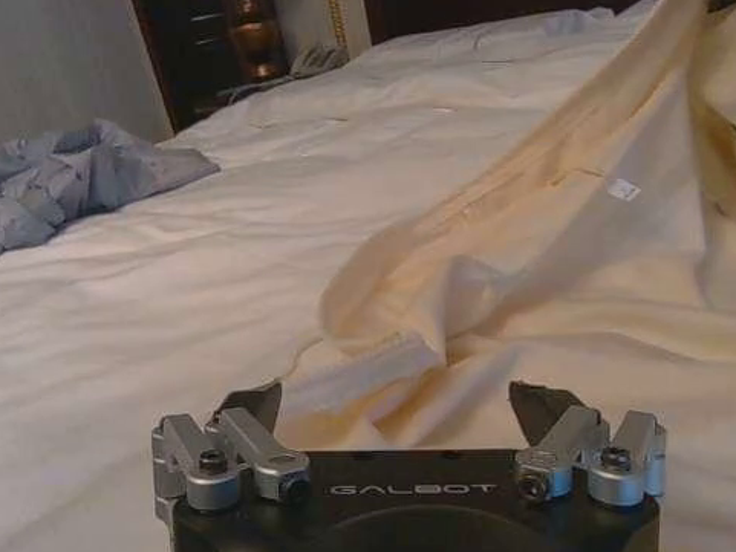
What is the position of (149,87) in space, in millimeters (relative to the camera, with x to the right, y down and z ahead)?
(-1331, -1146, 3615)

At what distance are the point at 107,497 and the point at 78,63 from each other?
3.56 meters

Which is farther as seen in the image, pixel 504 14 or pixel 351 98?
pixel 504 14

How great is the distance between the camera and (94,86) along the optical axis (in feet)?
11.04

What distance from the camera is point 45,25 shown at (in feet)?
10.27

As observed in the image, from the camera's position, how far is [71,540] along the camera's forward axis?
28.6 centimetres

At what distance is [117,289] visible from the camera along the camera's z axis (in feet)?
1.85

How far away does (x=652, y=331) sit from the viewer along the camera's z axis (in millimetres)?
351

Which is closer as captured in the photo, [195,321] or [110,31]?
[195,321]

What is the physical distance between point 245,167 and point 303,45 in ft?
6.32

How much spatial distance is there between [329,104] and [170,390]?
3.489ft

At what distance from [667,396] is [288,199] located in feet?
1.78

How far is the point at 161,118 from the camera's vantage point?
3703 millimetres

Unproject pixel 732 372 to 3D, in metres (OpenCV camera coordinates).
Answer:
(0.176, 0.047, 0.292)

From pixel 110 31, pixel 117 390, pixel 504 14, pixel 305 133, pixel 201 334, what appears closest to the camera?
pixel 117 390

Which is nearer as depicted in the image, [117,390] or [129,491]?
[129,491]

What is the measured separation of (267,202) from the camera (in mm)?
755

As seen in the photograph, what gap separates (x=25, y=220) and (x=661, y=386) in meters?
0.79

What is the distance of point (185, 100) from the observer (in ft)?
11.81

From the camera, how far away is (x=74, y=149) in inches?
40.90

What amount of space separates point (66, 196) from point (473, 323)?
71.8cm

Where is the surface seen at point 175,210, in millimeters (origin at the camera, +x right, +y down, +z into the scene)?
(-269, -92, 835)

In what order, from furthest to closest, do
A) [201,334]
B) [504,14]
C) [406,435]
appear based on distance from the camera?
1. [504,14]
2. [201,334]
3. [406,435]
